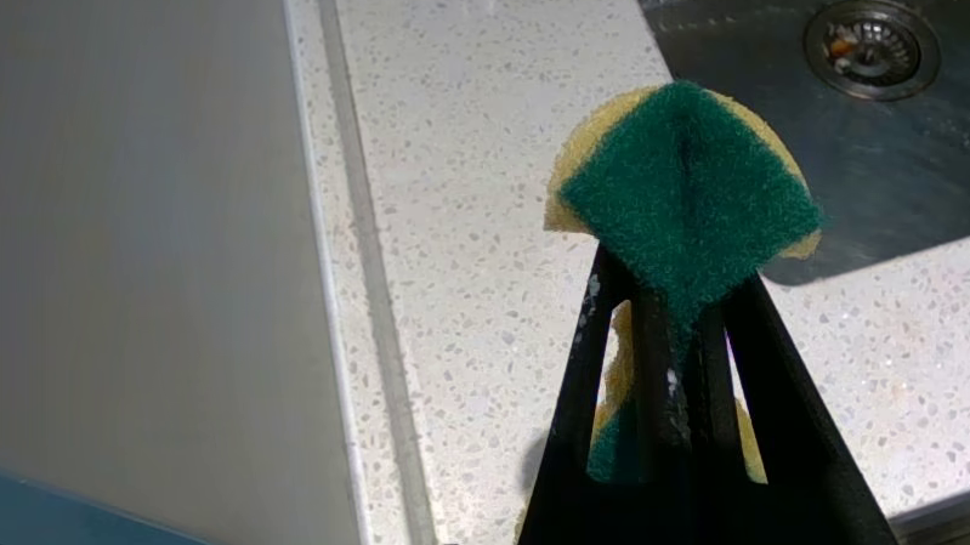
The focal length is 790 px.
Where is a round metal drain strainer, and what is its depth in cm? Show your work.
Position in the image: (872, 46)
Endpoints: (805, 49), (937, 49)
Size in pixels = 937 - 805 = 132 px
Actual size ≈ 11.9 cm
Distance = focal length · actual size / size in pixels = 790 · 11.9 / 132 = 71.2 cm
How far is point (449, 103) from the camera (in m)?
0.39
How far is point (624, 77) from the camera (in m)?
0.39
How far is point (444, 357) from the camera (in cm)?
32.1
